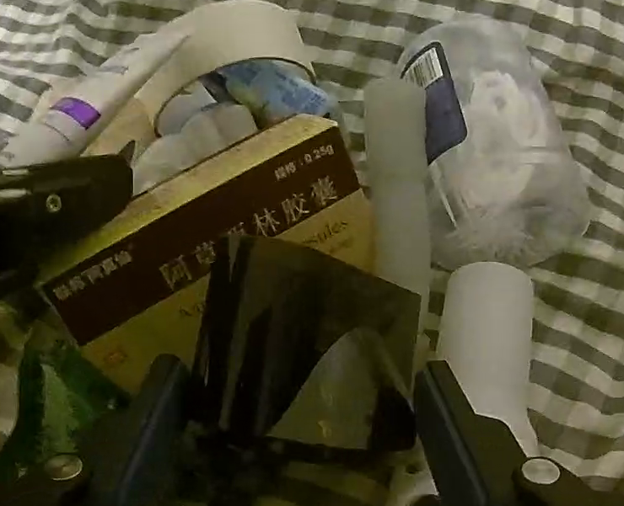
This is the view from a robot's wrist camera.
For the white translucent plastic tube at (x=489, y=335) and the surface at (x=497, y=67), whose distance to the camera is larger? the surface at (x=497, y=67)
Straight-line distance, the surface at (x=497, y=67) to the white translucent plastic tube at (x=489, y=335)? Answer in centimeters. about 10.3 cm
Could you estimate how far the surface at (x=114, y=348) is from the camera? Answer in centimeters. about 13.5 cm
